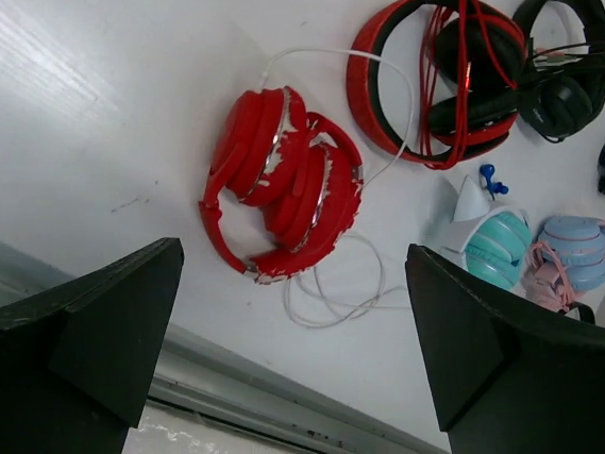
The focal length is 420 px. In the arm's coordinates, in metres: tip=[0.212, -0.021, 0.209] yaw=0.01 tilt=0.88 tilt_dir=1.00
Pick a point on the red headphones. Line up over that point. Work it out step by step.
Red headphones: pixel (273, 158)
Where the gripper would land: (152, 182)
Offset right in the image ≈ 0.061 m
Offset up in the image ≈ 0.021 m
Image right, in the arm's axes = (cos(yaw), sin(yaw)) = (cos(0.01), sin(0.01)) = (1.000, 0.010)
Image up, in the arm's axes = (-sin(yaw), cos(yaw)) = (-0.010, 1.000)
Move = offset right * image right + offset up * image up = 0.061 * (1.000, 0.010) + 0.021 * (-0.010, 1.000) = (0.061, 0.022) m
Goal = tip + move = (0.212, -0.021) + (0.061, 0.022) = (0.273, 0.001) m
Length of the move = sqrt(0.061^2 + 0.022^2) = 0.065 m
Lined up already (within 0.02 m)? 0.065 >= 0.02, so no
